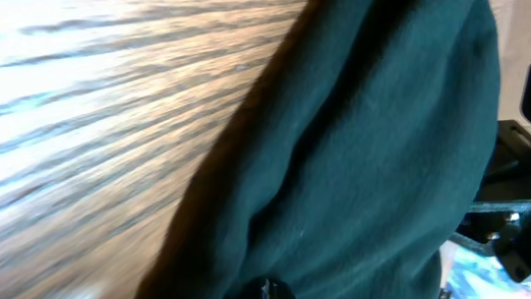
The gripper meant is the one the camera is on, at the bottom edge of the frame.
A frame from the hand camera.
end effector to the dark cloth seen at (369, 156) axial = 0.04 m
